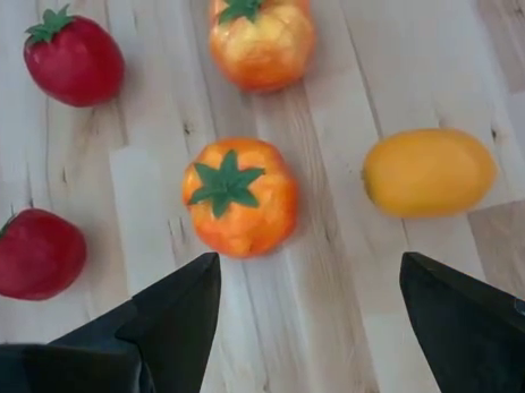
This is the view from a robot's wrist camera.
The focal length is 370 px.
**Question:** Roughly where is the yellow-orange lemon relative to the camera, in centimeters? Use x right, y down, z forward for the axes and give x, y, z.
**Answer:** (8.9, -2.0, 21.4)

